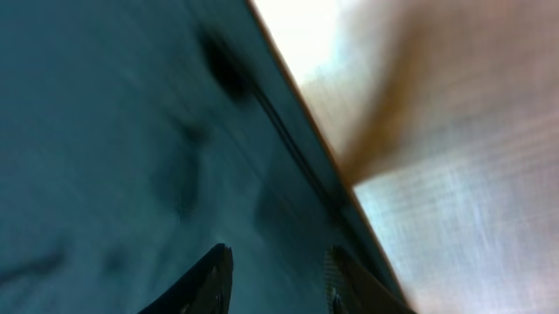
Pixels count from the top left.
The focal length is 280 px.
nearer the camera, the surface at (260,97) or the surface at (162,221) = surface at (260,97)
nearer the camera, the surface at (103,132) or the surface at (466,219) = surface at (466,219)
the surface at (130,112) camera distance (inches) = 4.9
lens-to-surface at (439,225) distance (inches) = 4.2
distance between the surface at (162,221) and the surface at (260,97) (inches) = 3.4
